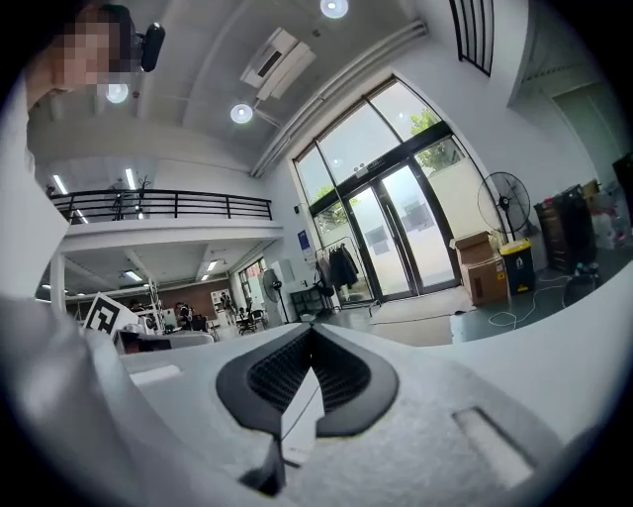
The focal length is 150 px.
depth difference (the surface at [287, 175] farther than the surface at [444, 327]): 9.1 ft
camera depth of the surface at [300, 171]: 13.2 ft
the surface at [272, 167] ↔ the surface at [444, 327] distance: 17.9 ft
the surface at [190, 156] distance from lens: 9.8 ft
the surface at [385, 266] z-depth: 9.1 ft
greater camera distance (the surface at [272, 167], the surface at [193, 173]): the surface at [272, 167]
